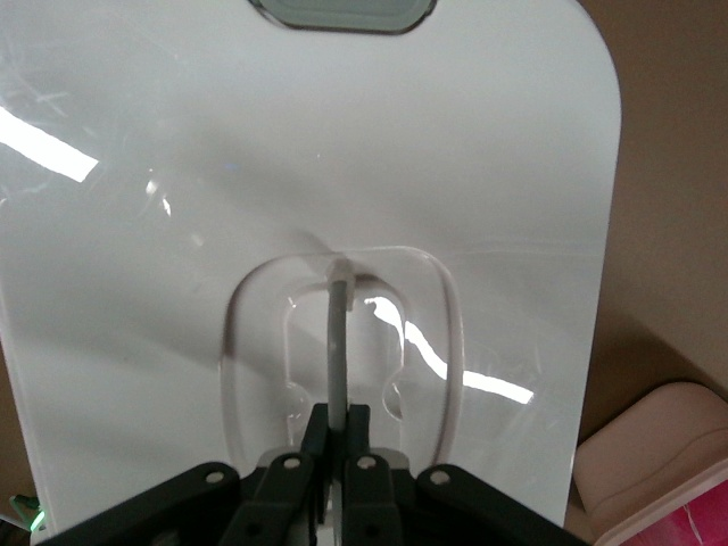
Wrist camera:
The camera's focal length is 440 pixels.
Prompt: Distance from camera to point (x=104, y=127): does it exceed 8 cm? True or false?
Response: true

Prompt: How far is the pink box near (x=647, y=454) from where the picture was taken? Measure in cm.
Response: 47.5 cm or so.

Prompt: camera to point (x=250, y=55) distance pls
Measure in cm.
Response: Around 16.2 cm.

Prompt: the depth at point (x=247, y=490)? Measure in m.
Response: 0.112 m or so.

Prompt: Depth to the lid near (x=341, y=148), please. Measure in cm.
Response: About 17.7 cm.

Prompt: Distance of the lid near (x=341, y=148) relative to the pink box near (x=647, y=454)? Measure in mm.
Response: 498 mm or so.

